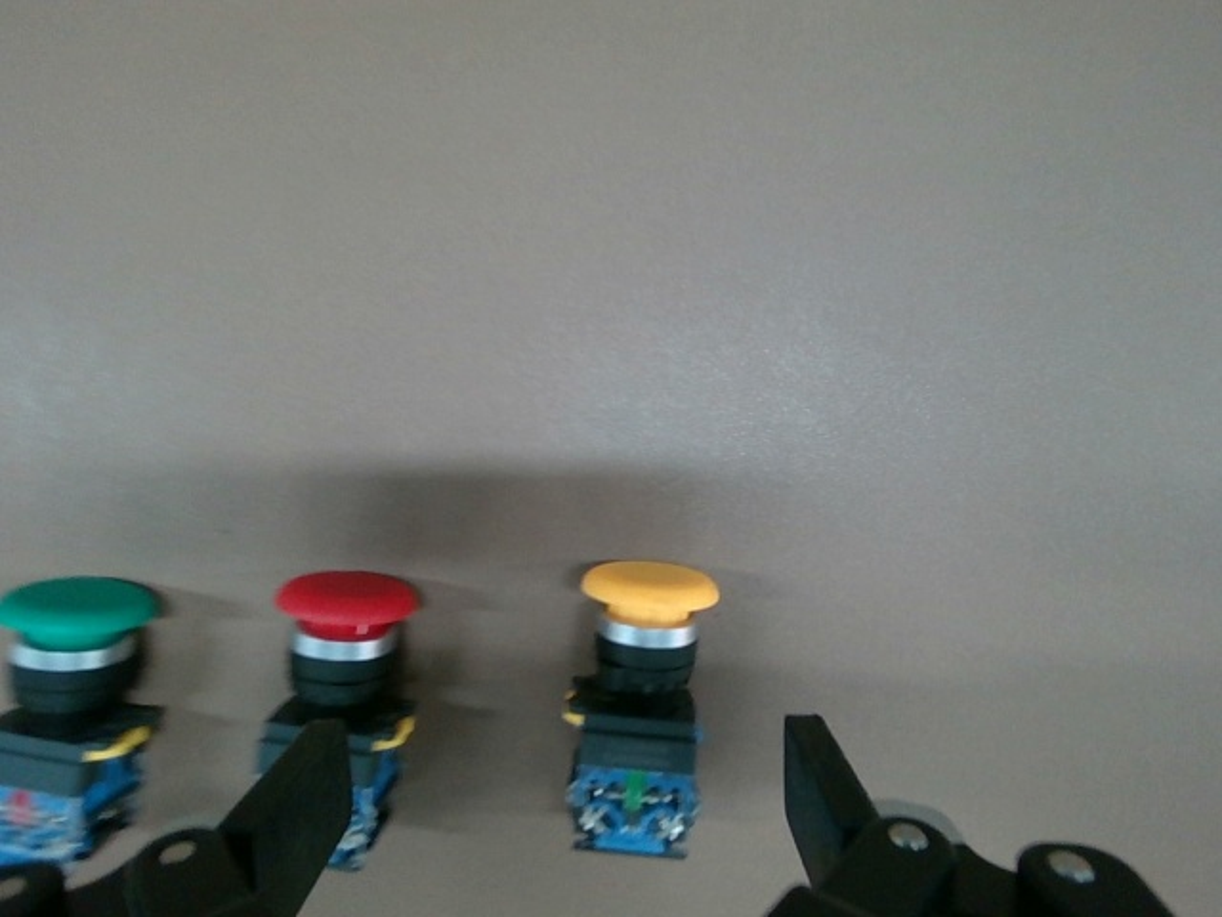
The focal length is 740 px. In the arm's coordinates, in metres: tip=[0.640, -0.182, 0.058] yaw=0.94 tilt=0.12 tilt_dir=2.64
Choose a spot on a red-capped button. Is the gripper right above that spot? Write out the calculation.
Red-capped button: pixel (346, 703)
Going straight down, the gripper lands at: (583, 651)
Offset right in the image ≈ -0.067 m
Offset up in the image ≈ -0.008 m
Image right, in the arm's axes = (cos(yaw), sin(yaw)) = (cos(0.94), sin(0.94)) = (0.590, 0.808)
Image up, in the arm's axes = (-sin(yaw), cos(yaw)) = (-0.808, 0.590)
Move = offset right × image right + offset up × image up = -0.067 × (0.590, 0.808) + (-0.008) × (-0.808, 0.590) = (-0.033, -0.059) m
Target = tip + move = (0.640, -0.182) + (-0.033, -0.059) = (0.607, -0.241) m
Length of the move = √((-0.033)² + (-0.059)²) = 0.068 m
Lined up (within 0.02 m)? 0.068 ≥ 0.02, so no
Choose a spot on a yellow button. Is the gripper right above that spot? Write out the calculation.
Yellow button: pixel (648, 709)
Going straight down, the gripper lands at: (583, 651)
Offset right in the image ≈ 0.020 m
Offset up in the image ≈ -0.010 m
Image right, in the arm's axes = (cos(yaw), sin(yaw)) = (cos(0.94), sin(0.94)) = (0.590, 0.808)
Image up, in the arm's axes = (-sin(yaw), cos(yaw)) = (-0.808, 0.590)
Move = offset right × image right + offset up × image up = 0.020 × (0.590, 0.808) + (-0.010) × (-0.808, 0.590) = (0.020, 0.010) m
Target = tip + move = (0.640, -0.182) + (0.020, 0.010) = (0.660, -0.172) m
Length of the move = √(0.020² + 0.010²) = 0.022 m
Lined up (within 0.02 m)? 0.022 ≥ 0.02, so no
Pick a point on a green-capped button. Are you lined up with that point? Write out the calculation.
Green-capped button: pixel (71, 711)
Going straight down, the gripper lands at: (583, 651)
Offset right in the image ≈ -0.148 m
Offset up in the image ≈ -0.011 m
Image right, in the arm's axes = (cos(yaw), sin(yaw)) = (cos(0.94), sin(0.94)) = (0.590, 0.808)
Image up, in the arm's axes = (-sin(yaw), cos(yaw)) = (-0.808, 0.590)
Move = offset right × image right + offset up × image up = -0.148 × (0.590, 0.808) + (-0.011) × (-0.808, 0.590) = (-0.078, -0.126) m
Target = tip + move = (0.640, -0.182) + (-0.078, -0.126) = (0.562, -0.308) m
Length of the move = √((-0.078)² + (-0.126)²) = 0.148 m
Lined up (within 0.02 m)? 0.148 ≥ 0.02, so no
